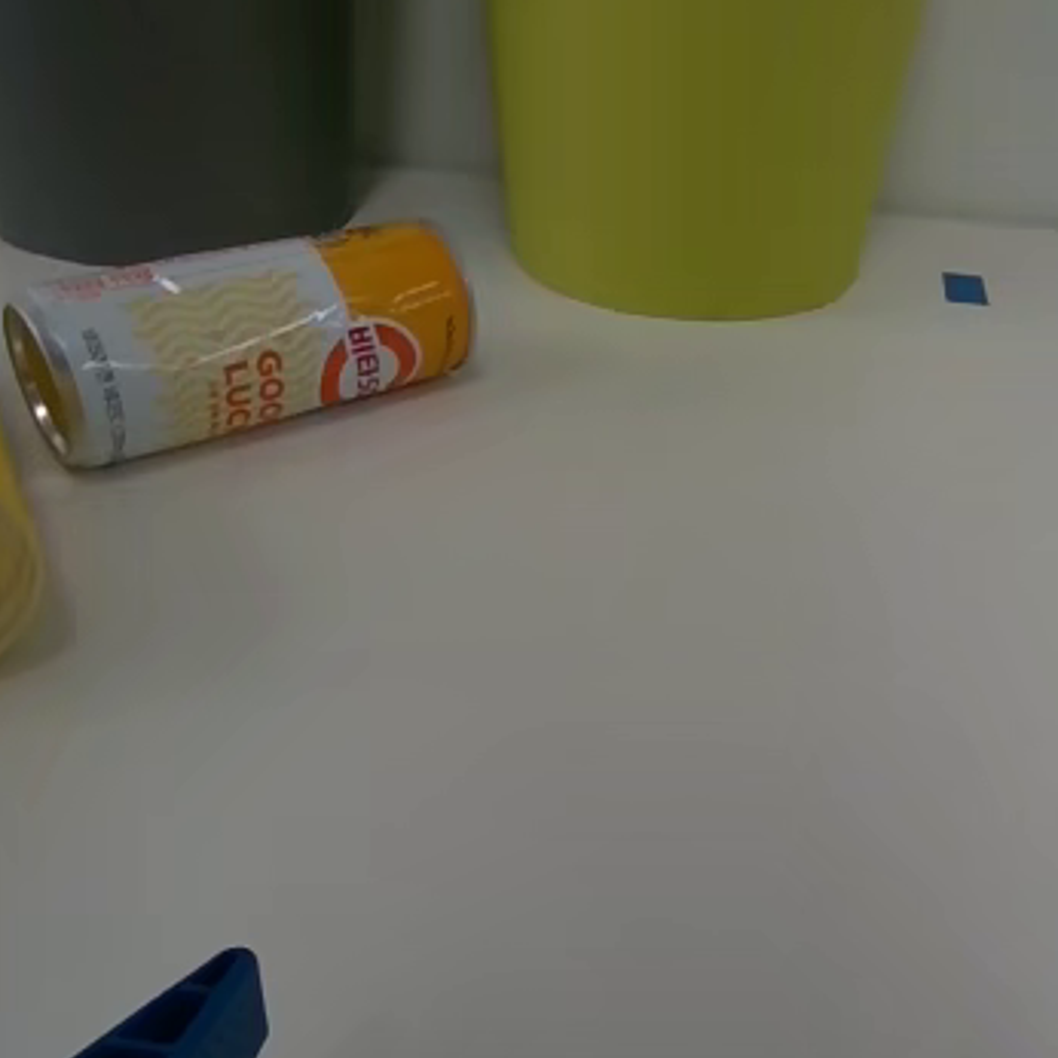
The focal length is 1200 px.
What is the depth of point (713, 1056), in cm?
21.0
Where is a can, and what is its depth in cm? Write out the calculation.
Position in the image: (117, 365)
Opposite edges: (223, 255), (265, 424)
Apparent span = √((265 − 223)² + (424 − 255)²) = 174 px
True span ≈ 5.1 cm
Distance = focal length × true span / apparent span = 1200 × 5.1 / 174 = 35.2 cm
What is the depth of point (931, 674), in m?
0.306
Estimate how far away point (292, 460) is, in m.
0.369
